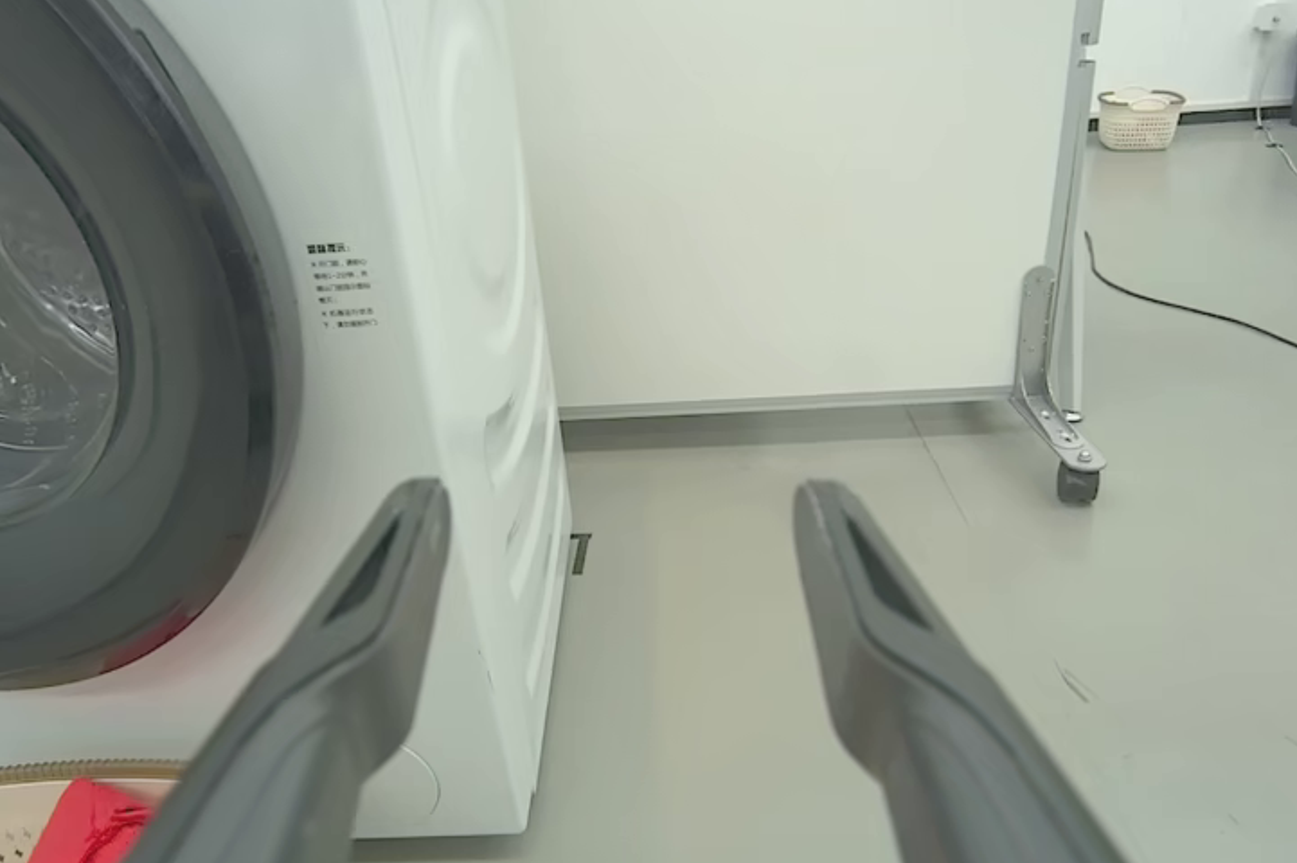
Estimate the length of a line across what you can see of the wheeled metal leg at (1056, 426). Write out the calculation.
Actual size ≈ 27.1 cm
Opposite edges: (1021, 289), (1076, 503)
Size in the image = √((1076 - 1021)² + (503 - 289)²) = 221 px
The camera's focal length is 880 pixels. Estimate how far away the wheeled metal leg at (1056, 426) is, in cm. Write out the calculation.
Depth = focal length · actual size / size in the image = 880 · 27.1 / 221 = 107.9 cm
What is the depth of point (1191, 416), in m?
1.13
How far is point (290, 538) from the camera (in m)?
0.53
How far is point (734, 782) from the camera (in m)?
0.71
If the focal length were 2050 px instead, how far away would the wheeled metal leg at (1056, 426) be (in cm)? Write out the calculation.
Depth = focal length · actual size / size in the image = 2050 · 27.1 / 221 = 251.4 cm
